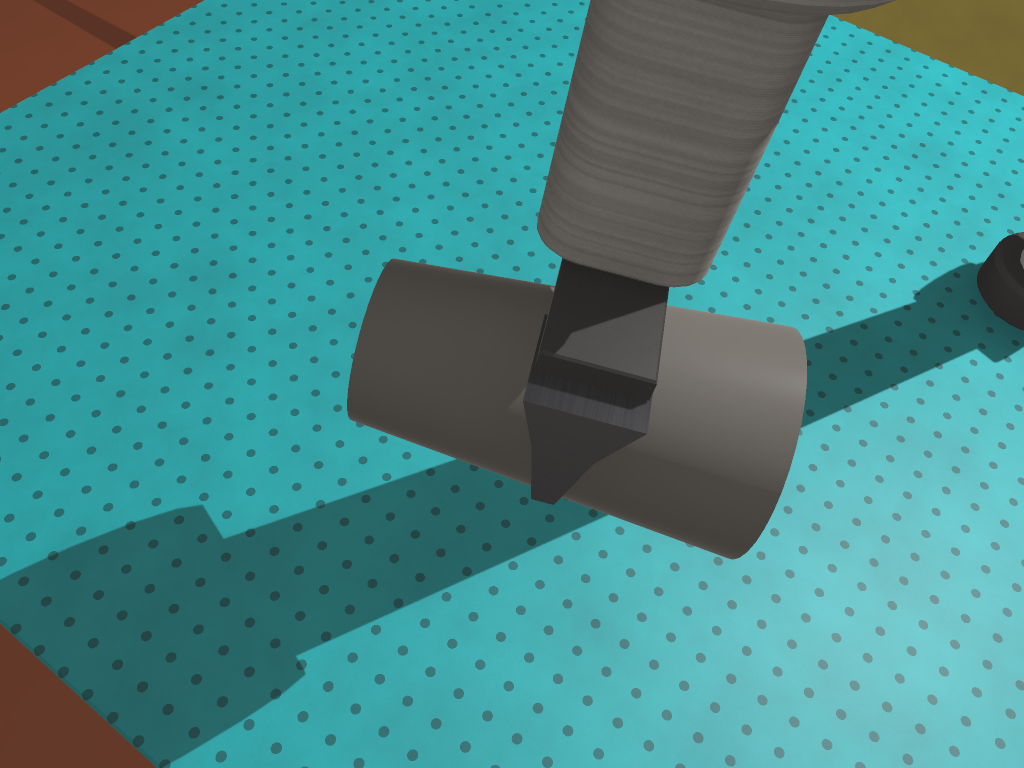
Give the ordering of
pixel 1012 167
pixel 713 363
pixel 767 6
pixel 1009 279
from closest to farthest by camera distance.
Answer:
1. pixel 767 6
2. pixel 713 363
3. pixel 1009 279
4. pixel 1012 167

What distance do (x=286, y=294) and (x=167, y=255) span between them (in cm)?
10.1

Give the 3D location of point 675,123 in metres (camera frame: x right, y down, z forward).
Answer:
(0.027, -0.043, 0.144)

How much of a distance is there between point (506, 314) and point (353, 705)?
1.120 feet

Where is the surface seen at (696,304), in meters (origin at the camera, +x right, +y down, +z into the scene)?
(0.144, -0.062, 0.674)

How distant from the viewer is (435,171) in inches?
29.17

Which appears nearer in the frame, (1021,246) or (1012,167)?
(1021,246)

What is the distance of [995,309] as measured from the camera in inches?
26.94

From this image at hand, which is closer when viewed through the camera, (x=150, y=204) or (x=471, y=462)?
(x=471, y=462)

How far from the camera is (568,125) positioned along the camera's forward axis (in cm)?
15.3

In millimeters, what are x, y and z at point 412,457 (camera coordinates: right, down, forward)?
(-67, 49, 578)

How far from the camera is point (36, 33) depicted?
2103mm

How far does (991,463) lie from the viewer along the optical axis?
1.994 ft

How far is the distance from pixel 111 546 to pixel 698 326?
437mm

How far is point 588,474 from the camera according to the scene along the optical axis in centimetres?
22.0

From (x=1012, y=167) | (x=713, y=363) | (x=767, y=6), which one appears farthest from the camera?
(x=1012, y=167)

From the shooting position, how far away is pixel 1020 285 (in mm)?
662

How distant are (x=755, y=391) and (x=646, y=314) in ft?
0.184

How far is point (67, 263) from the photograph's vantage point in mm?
654

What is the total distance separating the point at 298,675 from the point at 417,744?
0.078 meters

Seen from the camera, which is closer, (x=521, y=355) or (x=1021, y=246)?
(x=521, y=355)

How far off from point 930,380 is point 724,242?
0.628 feet

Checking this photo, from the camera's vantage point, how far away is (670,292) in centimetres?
68.0
